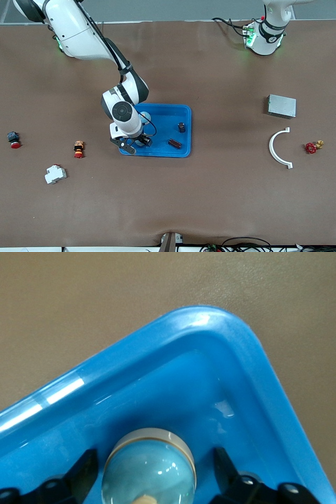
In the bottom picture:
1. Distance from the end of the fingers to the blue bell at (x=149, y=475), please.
2.0 inches.
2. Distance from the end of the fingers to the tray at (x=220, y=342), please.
4.1 inches.
